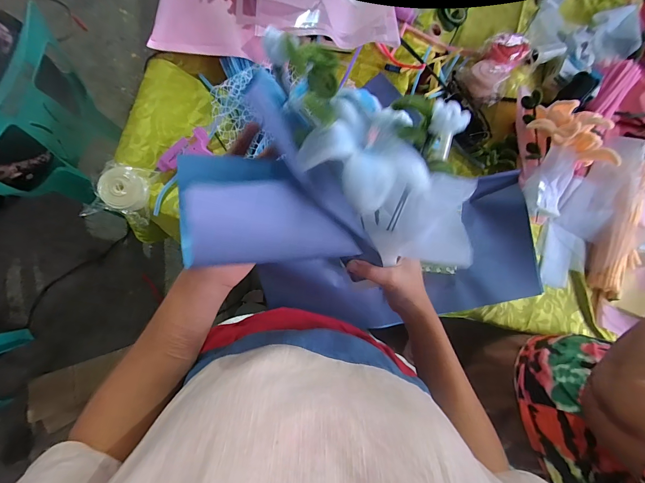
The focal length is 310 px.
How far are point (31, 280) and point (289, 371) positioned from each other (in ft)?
4.377

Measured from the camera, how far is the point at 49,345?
1090 millimetres

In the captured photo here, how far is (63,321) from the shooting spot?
3.567 ft

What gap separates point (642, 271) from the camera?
64.7 cm

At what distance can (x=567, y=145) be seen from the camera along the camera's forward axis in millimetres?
568

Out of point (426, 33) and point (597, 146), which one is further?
point (426, 33)

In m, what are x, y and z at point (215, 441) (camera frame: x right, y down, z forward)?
(-0.062, 0.117, 0.181)

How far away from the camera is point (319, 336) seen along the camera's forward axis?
336 mm

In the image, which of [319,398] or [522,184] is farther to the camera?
[522,184]

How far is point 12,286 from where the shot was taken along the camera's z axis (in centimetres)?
111.2

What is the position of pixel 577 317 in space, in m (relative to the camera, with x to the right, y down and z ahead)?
(0.540, 0.160, 0.657)

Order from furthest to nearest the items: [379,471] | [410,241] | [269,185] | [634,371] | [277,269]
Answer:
[277,269] → [634,371] → [410,241] → [269,185] → [379,471]

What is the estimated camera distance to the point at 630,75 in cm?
68.2

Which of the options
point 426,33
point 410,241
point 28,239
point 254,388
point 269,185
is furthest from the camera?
point 28,239

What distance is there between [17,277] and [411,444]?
1.470m

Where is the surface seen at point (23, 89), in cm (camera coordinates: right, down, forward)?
(-53.7, -27.4, 55.8)

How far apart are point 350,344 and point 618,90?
2.709 feet

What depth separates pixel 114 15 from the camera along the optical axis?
1.231 meters

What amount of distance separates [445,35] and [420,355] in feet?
2.124

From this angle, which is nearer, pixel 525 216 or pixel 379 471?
pixel 379 471

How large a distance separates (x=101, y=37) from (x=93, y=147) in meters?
0.639

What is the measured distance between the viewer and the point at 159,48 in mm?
550

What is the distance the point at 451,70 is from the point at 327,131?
534mm
